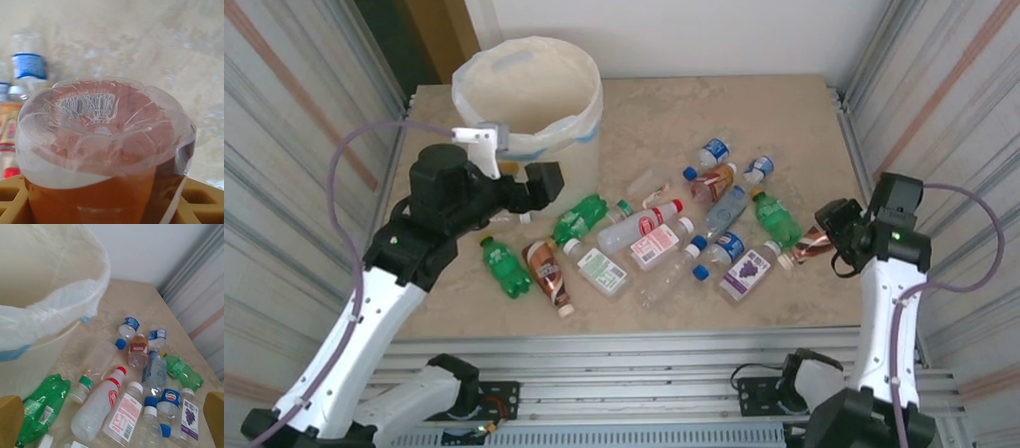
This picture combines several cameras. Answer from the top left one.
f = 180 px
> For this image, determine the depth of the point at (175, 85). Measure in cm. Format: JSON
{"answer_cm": 25.2}
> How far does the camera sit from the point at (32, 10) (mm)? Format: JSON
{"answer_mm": 362}
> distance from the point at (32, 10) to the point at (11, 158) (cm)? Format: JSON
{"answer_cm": 31.5}
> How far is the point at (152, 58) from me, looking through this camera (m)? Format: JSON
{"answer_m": 0.265}
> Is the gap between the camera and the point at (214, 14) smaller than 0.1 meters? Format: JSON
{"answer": false}
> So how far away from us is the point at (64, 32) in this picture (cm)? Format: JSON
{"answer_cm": 32.9}
